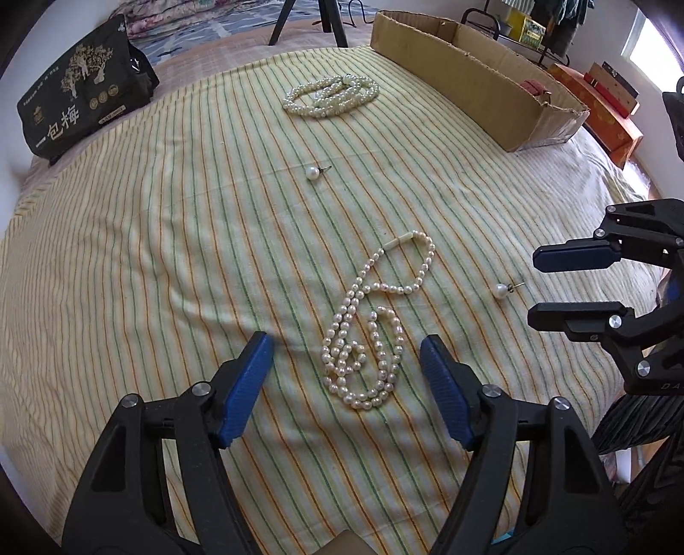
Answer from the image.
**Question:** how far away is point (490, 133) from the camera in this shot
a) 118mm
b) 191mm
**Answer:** b

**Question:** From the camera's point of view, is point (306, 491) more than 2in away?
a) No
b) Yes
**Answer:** b

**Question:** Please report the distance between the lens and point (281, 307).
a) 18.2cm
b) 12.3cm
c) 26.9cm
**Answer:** b

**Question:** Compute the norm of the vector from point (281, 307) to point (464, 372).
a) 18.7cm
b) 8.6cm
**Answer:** b

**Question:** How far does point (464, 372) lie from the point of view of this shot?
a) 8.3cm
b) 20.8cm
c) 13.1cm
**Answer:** a

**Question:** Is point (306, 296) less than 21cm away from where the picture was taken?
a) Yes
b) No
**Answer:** a

